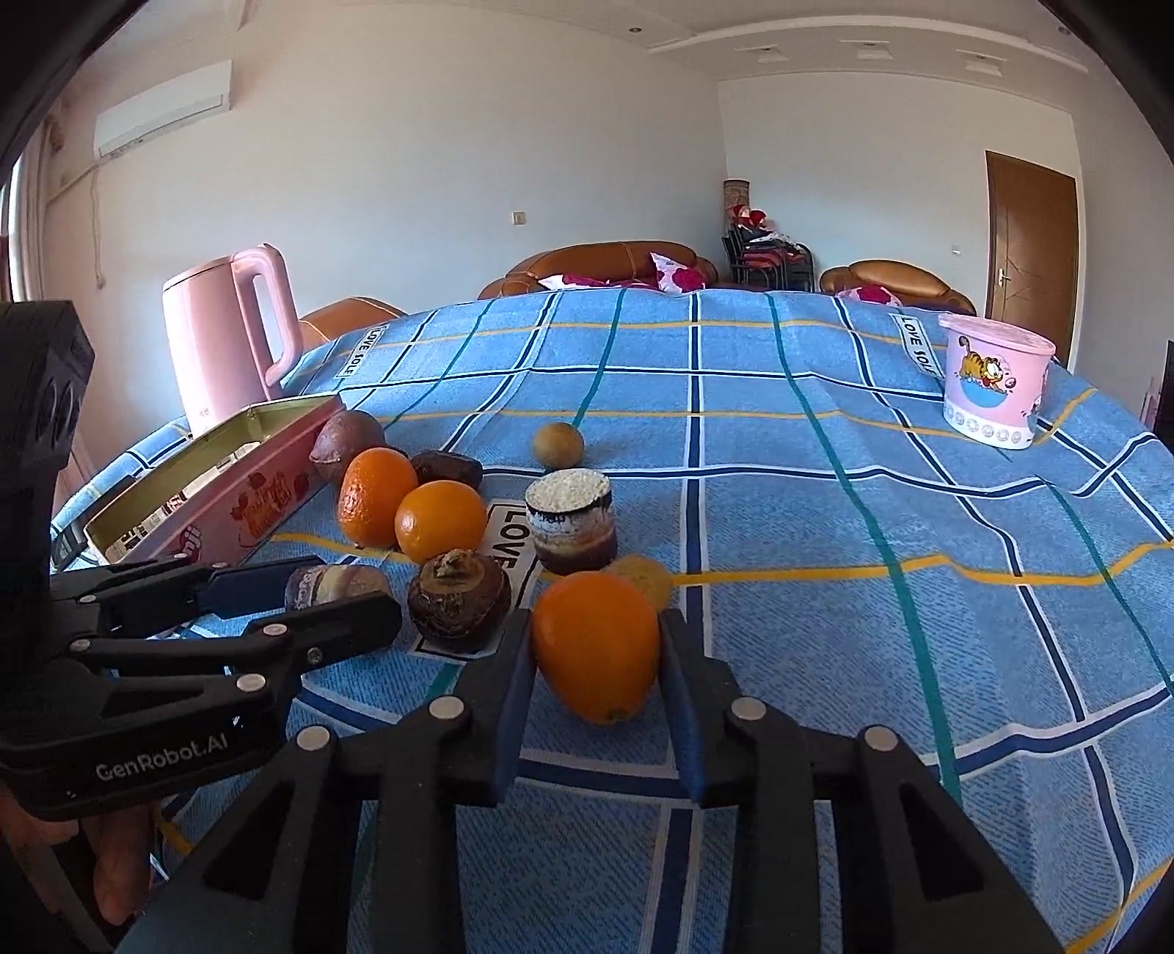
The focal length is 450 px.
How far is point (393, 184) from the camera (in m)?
1.827
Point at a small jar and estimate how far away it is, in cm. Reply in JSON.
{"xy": [569, 505], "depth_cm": 16.3}
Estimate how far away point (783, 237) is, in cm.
329.1
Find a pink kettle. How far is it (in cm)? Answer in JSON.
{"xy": [226, 369], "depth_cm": 36.6}
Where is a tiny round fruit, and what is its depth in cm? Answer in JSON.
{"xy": [442, 514], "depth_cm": 17.0}
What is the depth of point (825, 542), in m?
0.163
